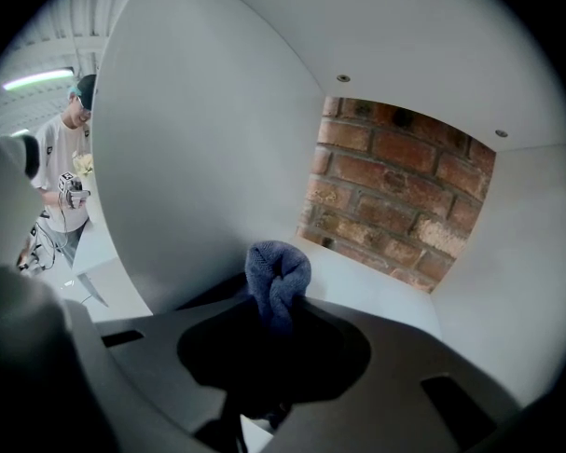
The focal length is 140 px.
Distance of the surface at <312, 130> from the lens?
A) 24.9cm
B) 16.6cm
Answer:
B) 16.6cm
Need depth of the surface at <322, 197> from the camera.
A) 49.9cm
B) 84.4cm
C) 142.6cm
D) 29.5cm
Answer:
D) 29.5cm
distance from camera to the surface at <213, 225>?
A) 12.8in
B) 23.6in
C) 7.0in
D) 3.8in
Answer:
D) 3.8in
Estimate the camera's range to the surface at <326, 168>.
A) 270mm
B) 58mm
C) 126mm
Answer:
A) 270mm
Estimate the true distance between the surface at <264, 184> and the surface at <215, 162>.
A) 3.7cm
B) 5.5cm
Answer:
B) 5.5cm
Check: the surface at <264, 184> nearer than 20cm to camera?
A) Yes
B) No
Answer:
A) Yes
